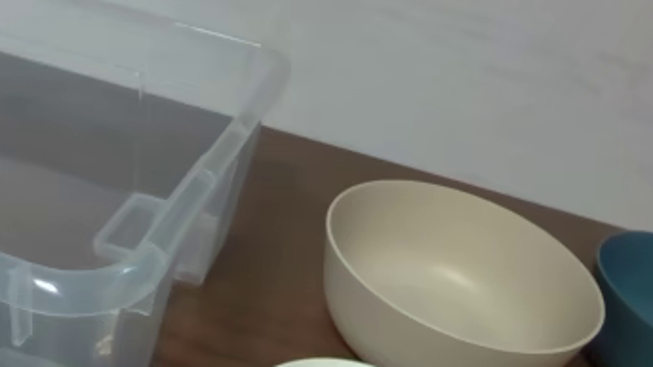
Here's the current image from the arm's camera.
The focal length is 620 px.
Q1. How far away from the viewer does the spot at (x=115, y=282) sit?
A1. 6.8 in

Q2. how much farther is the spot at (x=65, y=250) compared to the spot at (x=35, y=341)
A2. 7.6 in

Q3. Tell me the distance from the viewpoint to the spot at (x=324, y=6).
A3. 21.6 in

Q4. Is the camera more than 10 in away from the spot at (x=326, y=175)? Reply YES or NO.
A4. YES

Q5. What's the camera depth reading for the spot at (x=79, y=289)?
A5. 6.6 in

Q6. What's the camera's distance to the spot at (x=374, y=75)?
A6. 22.6 in

